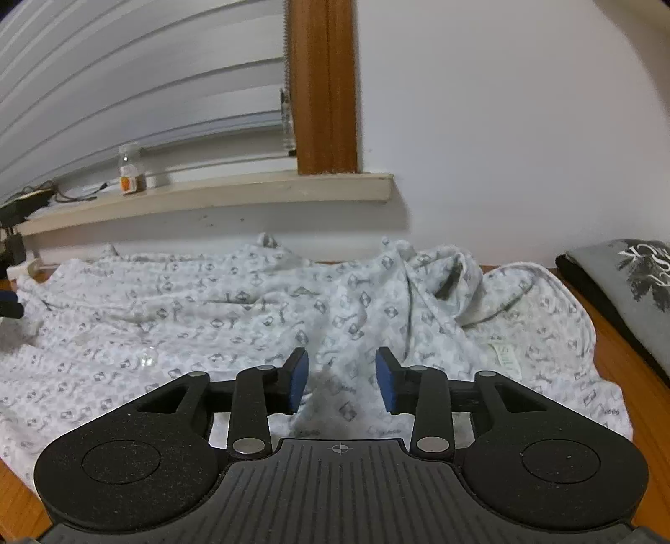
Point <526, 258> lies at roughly 0.38 m from the camera.
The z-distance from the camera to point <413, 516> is 0.04 m.
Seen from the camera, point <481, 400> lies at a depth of 0.08 m.
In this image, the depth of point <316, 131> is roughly 0.33 m.
